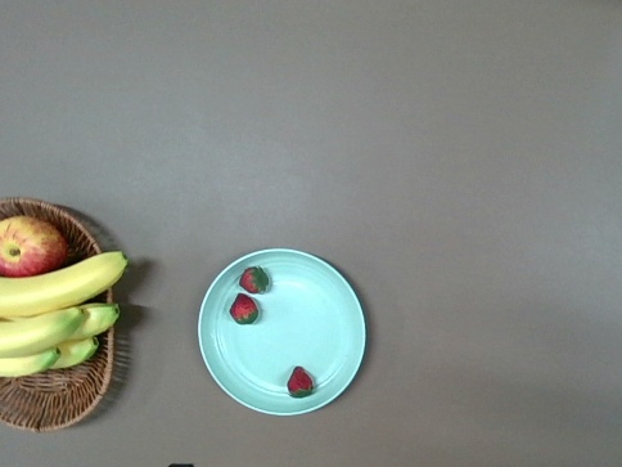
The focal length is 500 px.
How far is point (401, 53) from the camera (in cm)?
56.3
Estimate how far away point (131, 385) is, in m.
0.626
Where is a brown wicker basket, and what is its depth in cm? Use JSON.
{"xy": [49, 396], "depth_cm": 61.9}
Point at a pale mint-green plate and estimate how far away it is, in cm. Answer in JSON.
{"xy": [300, 333], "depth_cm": 60.7}
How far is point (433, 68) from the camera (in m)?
0.564
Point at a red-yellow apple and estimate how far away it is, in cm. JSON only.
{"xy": [25, 245], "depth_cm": 53.2}
